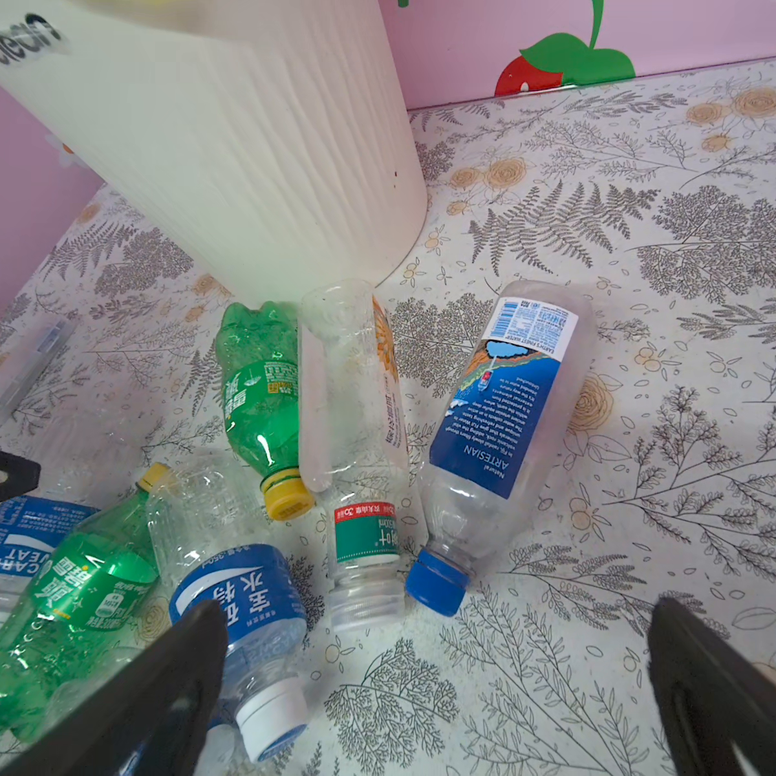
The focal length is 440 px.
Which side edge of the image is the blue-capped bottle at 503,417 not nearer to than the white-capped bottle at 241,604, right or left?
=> left
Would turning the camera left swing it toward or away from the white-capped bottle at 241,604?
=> toward
